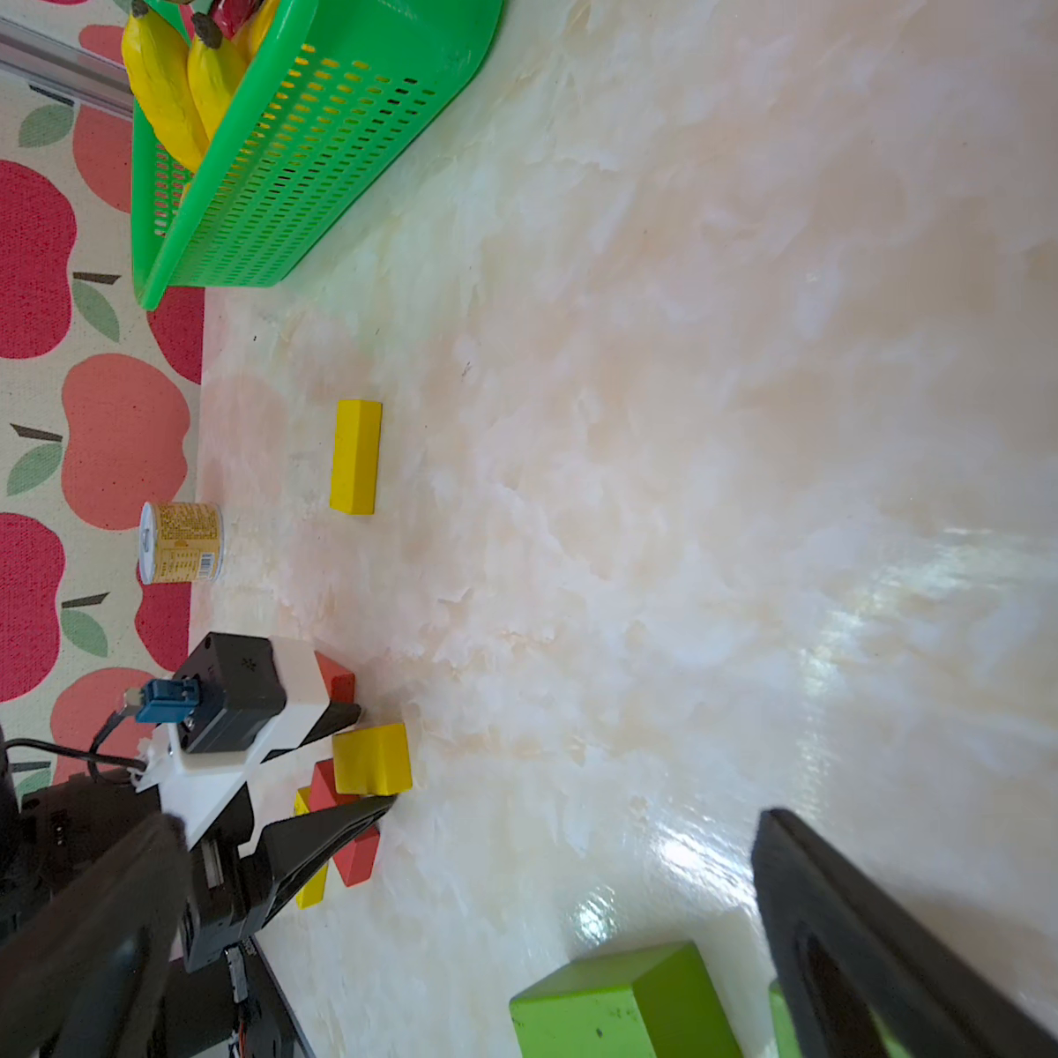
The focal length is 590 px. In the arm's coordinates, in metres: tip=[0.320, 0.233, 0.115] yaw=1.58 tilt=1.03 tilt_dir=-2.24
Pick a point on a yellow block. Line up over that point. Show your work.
Yellow block: pixel (361, 413)
Going straight down, the gripper lands at: (774, 745)
Gap right in the picture: about -0.214 m
Gap up in the picture: about 0.128 m
Picture right, in the arm's axes = (cos(yaw), sin(yaw)) = (cos(1.58), sin(1.58)) = (-0.009, 1.000)
Picture up, in the arm's axes = (-sin(yaw), cos(yaw)) = (-1.000, -0.009)
Move = gap right * picture right + gap up * picture up = -0.214 * (-0.009, 1.000) + 0.128 * (-1.000, -0.009) = (-0.126, -0.215) m
Target = tip + move = (0.320, 0.233) + (-0.126, -0.215) = (0.194, 0.018) m
Distance to move = sqrt((-0.126)^2 + (-0.215)^2) = 0.249 m
Lined up to begin with (within 0.02 m)? 0.249 >= 0.02, so no
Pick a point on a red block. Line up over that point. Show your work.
Red block: pixel (355, 861)
Going straight down, the gripper lands at: (774, 745)
Gap right in the picture: about -0.226 m
Gap up in the picture: about -0.103 m
Picture right, in the arm's axes = (cos(yaw), sin(yaw)) = (cos(1.58), sin(1.58)) = (-0.009, 1.000)
Picture up, in the arm's axes = (-sin(yaw), cos(yaw)) = (-1.000, -0.009)
Move = gap right * picture right + gap up * picture up = -0.226 * (-0.009, 1.000) + (-0.103) * (-1.000, -0.009) = (0.105, -0.225) m
Target = tip + move = (0.320, 0.233) + (0.105, -0.225) = (0.425, 0.008) m
Distance to move = sqrt(0.105^2 + (-0.225)^2) = 0.248 m
Lined up to begin with (within 0.02 m)? 0.248 >= 0.02, so no
